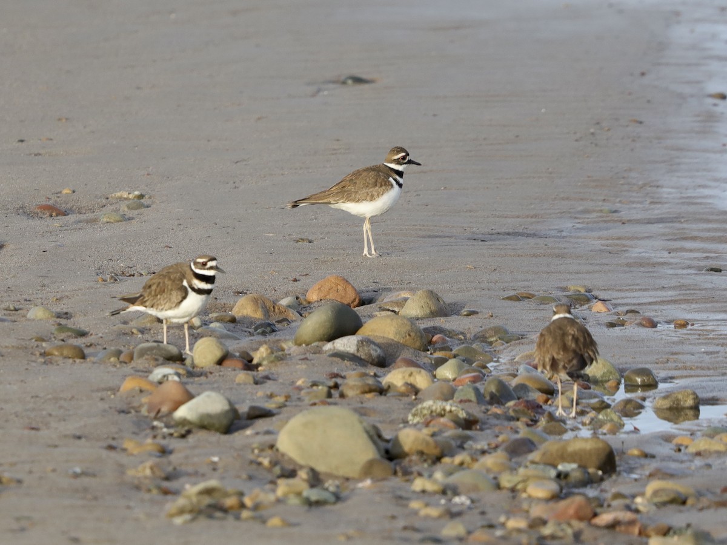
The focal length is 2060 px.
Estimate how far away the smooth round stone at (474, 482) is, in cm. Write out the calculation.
Opposite edges: (444, 484), (493, 479)
Physical size ≈ 23.1 cm
Size in the image = √((493 − 444)² + (484 − 479)²) = 49 px
Distance from the camera = focal length × physical size / size in the image = 2060 × 23.1 / 49 = 971.1 cm
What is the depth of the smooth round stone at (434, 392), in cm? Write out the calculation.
Opposite edges: (419, 392), (455, 392)
Physical size ≈ 21.5 cm
Size in the image = 455 − 419 = 36 px
Distance from the camera = focal length × physical size / size in the image = 2060 × 21.5 / 36 = 1230.3 cm
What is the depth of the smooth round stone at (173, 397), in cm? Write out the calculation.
Opposite edges: (147, 412), (184, 386)
Physical size ≈ 24.3 cm
Size in the image = √((184 − 147)² + (412 − 386)²) = 45 px
Distance from the camera = focal length × physical size / size in the image = 2060 × 24.3 / 45 = 1112.4 cm
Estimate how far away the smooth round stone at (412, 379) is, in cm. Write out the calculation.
Opposite edges: (383, 377), (434, 382)
Physical size ≈ 31.0 cm
Size in the image = √((434 − 383)² + (382 − 377)²) = 51 px
Distance from the camera = focal length × physical size / size in the image = 2060 × 31.0 / 51 = 1252.2 cm
